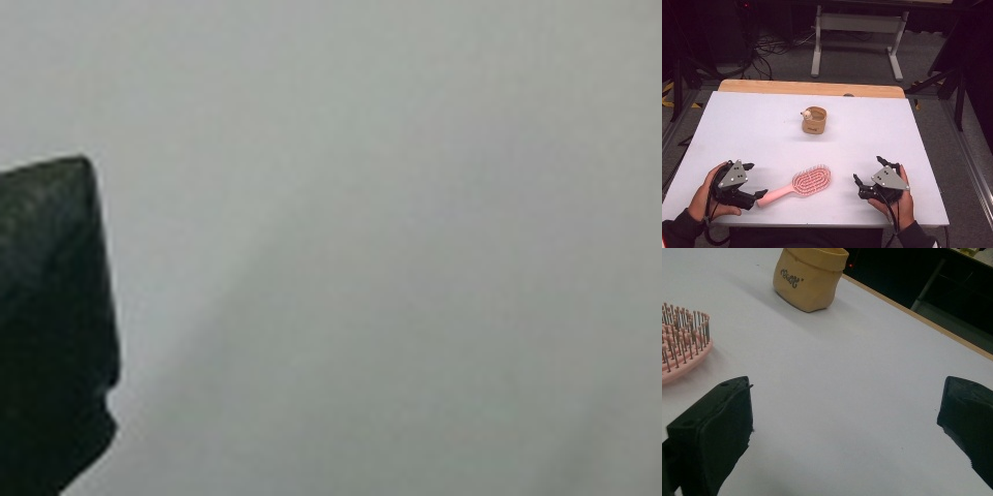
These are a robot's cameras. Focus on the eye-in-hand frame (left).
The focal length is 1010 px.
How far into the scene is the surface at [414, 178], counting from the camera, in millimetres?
Depth: 177 millimetres.
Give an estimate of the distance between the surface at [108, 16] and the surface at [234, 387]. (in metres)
Around 0.093 metres, point to point.
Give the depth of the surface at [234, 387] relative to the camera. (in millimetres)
165 millimetres, roughly.
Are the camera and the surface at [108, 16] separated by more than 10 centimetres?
yes
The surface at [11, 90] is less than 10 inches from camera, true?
yes
